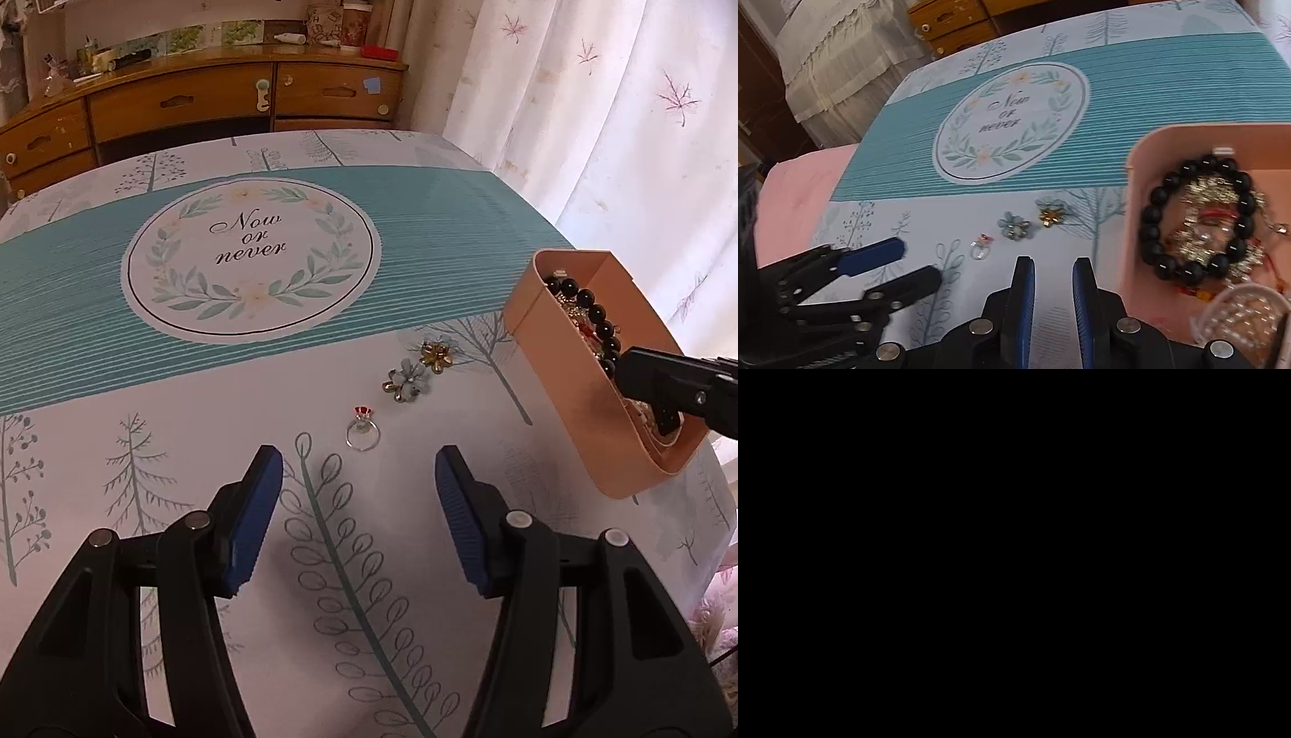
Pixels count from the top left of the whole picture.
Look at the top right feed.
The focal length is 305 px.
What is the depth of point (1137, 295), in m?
0.177
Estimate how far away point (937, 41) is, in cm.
109.5
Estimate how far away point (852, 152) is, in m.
0.805
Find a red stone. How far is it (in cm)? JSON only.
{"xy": [982, 248], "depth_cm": 24.8}
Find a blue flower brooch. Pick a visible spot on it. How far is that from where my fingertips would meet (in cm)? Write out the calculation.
Where the fingertips would meet: at (1053, 277), depth ≈ 12.9 cm
Blue flower brooch: at (1014, 225), depth ≈ 24.4 cm
Ahead = object depth - fingertip depth = 24.4 - 12.9 = 11.5 cm
Right of the fingertips ≈ -3.0 cm
Down from the fingertips ≈ -1.1 cm
Distance = √(ahead² + right² + down²) = √(11.5² + (-3.0)² + (-1.1)²) = 11.9 cm
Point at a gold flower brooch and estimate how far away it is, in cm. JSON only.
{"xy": [1051, 216], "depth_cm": 23.7}
